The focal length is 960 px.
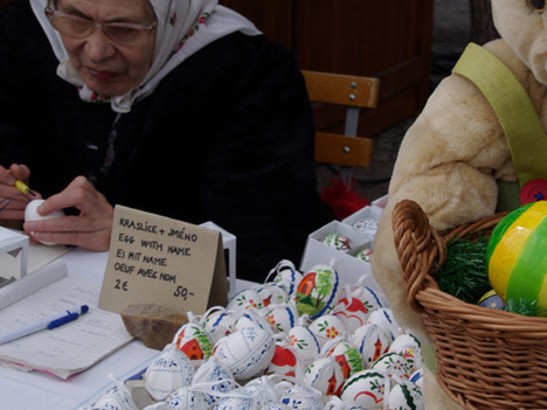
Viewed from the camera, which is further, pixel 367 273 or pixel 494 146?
pixel 367 273

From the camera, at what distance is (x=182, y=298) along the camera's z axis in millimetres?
1665

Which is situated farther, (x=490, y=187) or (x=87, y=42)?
(x=87, y=42)

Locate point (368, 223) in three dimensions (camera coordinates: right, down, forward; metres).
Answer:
(0.21, 0.04, 2.15)

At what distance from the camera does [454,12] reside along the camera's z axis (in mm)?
7753

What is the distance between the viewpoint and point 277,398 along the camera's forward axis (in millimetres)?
1356

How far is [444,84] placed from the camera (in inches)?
47.9

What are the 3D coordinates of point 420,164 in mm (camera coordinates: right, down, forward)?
(182, -51, 1184)

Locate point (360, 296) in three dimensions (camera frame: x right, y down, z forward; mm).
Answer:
(155, 162, 1699)

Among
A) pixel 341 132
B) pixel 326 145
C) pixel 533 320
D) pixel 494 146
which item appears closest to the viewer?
pixel 533 320

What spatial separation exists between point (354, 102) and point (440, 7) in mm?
5474

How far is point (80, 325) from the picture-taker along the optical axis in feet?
5.51

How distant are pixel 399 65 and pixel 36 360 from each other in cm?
425

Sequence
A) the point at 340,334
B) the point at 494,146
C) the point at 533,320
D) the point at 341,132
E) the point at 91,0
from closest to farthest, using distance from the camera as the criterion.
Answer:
the point at 533,320 < the point at 494,146 < the point at 340,334 < the point at 91,0 < the point at 341,132

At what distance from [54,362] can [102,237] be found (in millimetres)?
480

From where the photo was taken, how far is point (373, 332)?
154cm

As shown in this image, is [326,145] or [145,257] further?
[326,145]

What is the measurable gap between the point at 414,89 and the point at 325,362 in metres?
4.47

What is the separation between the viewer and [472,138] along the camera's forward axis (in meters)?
1.16

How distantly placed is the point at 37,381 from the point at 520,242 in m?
0.84

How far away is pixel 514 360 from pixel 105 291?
0.96 m

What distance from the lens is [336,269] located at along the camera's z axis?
1844 millimetres

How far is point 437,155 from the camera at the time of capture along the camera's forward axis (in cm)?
118
